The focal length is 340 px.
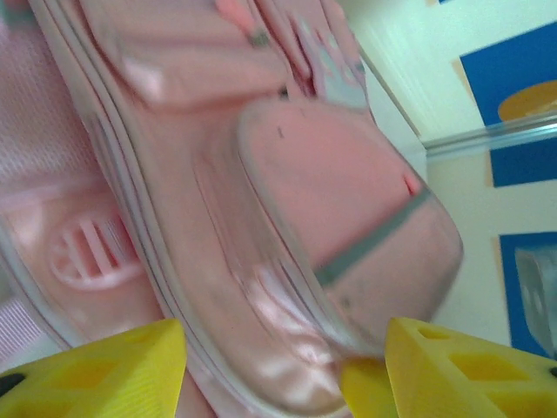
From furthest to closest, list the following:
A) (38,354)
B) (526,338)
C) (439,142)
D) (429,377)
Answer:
1. (439,142)
2. (526,338)
3. (38,354)
4. (429,377)

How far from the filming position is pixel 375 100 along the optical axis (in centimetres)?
61.7

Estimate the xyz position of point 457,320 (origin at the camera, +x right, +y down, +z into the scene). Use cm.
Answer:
(37.9, 23.9, 72.2)

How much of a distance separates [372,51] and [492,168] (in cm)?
40.9

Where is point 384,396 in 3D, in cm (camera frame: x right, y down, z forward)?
(4.5, 8.1, 14.6)

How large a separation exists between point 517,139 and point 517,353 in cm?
86.9

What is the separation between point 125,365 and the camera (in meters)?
0.067

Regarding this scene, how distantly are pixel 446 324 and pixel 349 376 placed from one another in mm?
670

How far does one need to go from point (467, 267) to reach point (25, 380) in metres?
0.826

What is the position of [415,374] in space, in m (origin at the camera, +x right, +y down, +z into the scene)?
(0.030, 0.036, 0.074)

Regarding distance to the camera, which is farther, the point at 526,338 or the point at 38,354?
the point at 526,338

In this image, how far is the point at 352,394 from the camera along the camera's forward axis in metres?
0.166

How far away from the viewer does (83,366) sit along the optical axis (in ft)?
0.234

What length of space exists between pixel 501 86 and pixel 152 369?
80.5 centimetres

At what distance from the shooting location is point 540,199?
27.74 inches

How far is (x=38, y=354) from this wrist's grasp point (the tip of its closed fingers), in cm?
15.0

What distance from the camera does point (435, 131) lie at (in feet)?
2.714

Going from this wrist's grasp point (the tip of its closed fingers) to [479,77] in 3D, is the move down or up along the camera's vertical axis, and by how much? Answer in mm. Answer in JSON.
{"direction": "up", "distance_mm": 288}

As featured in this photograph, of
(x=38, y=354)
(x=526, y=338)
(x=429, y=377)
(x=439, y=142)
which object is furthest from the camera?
(x=439, y=142)

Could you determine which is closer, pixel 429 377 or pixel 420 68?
pixel 429 377

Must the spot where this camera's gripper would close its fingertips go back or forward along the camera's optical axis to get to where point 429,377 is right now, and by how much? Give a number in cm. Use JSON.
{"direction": "back", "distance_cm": 2.6}

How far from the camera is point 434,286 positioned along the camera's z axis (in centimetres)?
22.4

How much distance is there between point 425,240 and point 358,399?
122mm

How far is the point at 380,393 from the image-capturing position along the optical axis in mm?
148

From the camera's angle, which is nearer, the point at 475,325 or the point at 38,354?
the point at 38,354

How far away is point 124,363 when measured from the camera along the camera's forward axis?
68 millimetres

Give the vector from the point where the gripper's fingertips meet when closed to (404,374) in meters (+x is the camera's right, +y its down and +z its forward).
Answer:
(0.028, 0.005, -0.013)
